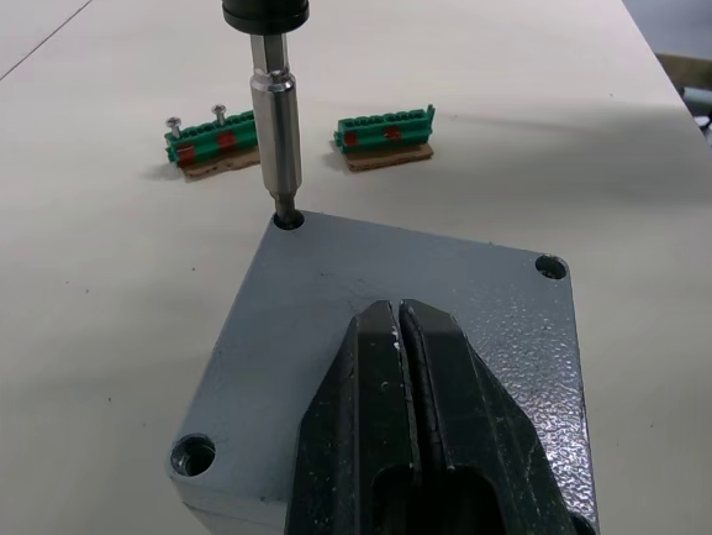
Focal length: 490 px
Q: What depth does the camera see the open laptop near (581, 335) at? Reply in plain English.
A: I can't find the open laptop in this picture.
Q: quick q: the spot at pixel (316, 410) under 5.2 cm from the cam? Reply YES or NO.
A: NO
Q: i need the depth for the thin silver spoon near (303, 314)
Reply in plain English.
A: The camera can't see the thin silver spoon from here.
